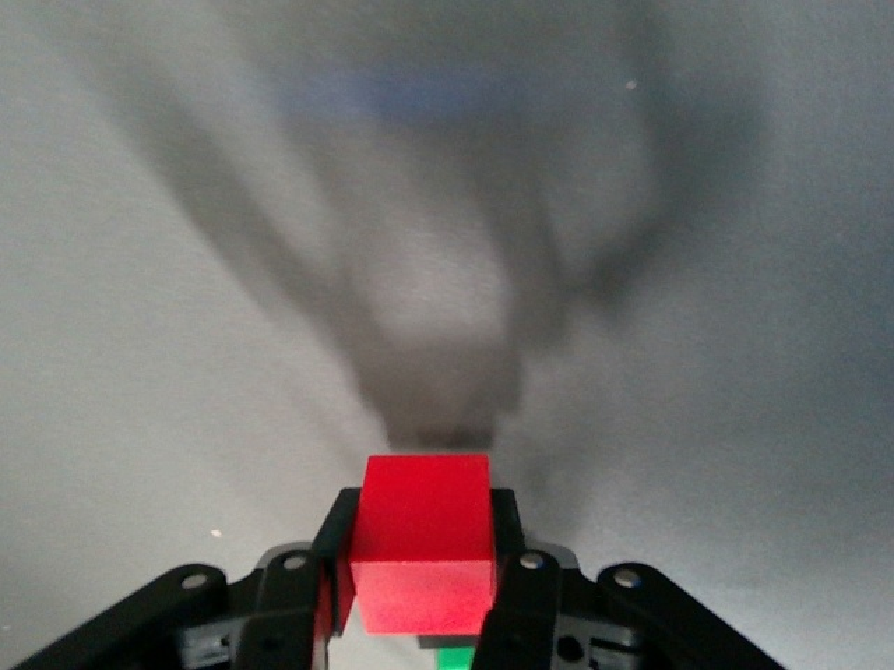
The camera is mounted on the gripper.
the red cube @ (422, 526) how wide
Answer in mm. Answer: 35 millimetres
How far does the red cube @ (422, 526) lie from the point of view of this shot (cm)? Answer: 13.3 centimetres
